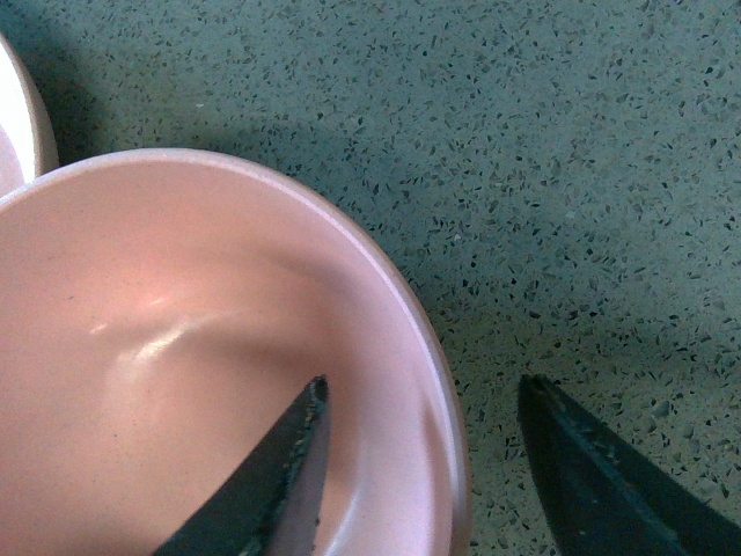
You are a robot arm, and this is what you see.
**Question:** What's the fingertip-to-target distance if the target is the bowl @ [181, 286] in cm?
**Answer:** 7.8

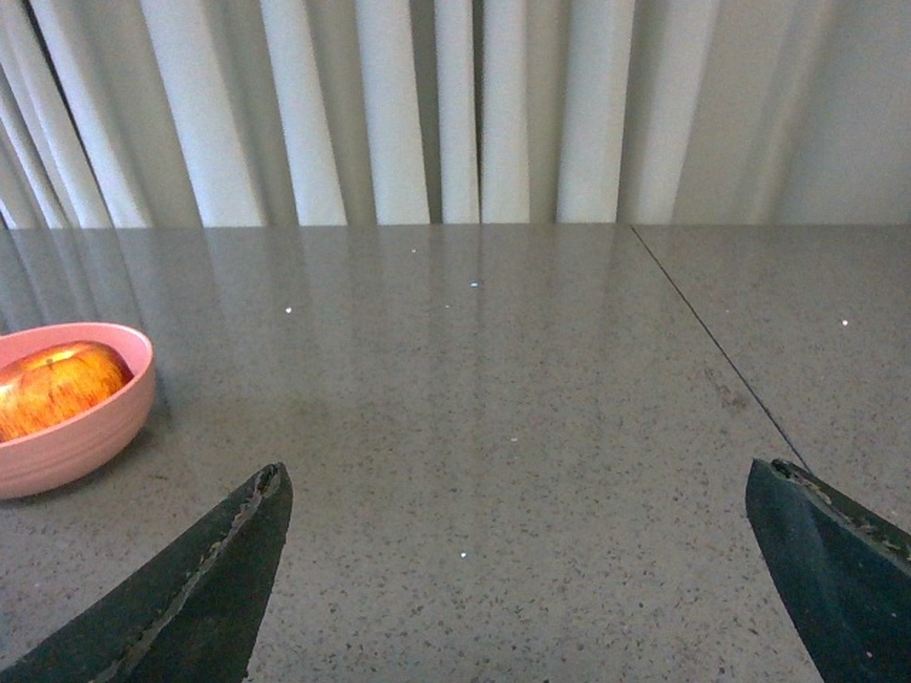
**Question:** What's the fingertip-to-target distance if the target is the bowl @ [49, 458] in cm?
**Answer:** 28.5

